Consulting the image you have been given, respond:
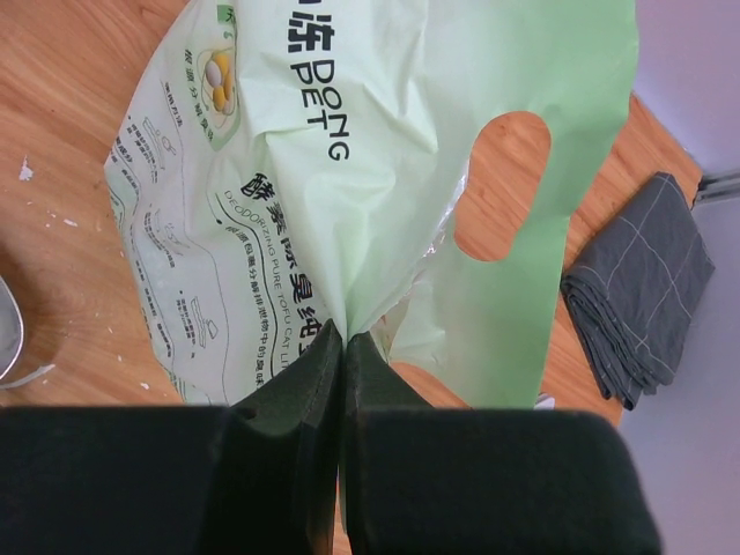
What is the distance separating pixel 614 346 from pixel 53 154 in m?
0.562

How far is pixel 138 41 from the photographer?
1.098 ft

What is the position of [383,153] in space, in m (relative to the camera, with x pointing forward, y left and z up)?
(0.146, -0.005, 0.039)

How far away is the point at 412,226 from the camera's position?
0.144 metres

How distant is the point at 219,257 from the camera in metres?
0.192

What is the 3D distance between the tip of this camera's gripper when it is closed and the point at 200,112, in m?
0.113

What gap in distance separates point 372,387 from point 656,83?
66.6 cm

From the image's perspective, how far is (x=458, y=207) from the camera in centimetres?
45.0

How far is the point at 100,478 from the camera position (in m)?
0.031

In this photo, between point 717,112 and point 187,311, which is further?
point 717,112

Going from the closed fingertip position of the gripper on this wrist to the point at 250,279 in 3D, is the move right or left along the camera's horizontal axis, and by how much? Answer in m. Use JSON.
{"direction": "left", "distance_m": 0.041}

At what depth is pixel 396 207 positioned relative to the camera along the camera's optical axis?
0.476 ft

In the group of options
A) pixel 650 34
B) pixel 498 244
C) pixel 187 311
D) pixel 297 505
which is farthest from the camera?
pixel 650 34

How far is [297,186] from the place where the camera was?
0.463 ft

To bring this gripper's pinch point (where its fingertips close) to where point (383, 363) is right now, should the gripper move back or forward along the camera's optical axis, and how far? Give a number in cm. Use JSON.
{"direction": "back", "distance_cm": 4.4}

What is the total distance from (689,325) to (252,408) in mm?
671

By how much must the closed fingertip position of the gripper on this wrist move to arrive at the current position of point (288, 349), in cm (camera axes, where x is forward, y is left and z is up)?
(2.3, 2.3, -0.9)

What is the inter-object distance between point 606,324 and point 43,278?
527 millimetres

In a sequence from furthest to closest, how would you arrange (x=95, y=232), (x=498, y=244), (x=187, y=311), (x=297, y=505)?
(x=498, y=244)
(x=95, y=232)
(x=187, y=311)
(x=297, y=505)

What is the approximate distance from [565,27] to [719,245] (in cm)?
64.3

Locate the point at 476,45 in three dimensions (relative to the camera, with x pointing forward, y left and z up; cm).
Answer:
(14.3, -3.5, 7.3)

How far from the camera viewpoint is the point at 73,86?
31.5 cm

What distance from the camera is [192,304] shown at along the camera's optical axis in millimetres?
211

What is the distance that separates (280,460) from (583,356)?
0.538 metres

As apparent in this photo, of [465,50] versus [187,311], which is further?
[187,311]

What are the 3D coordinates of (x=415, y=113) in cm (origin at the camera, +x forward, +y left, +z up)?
(14.3, -1.6, 5.1)

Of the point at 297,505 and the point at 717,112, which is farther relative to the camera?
the point at 717,112
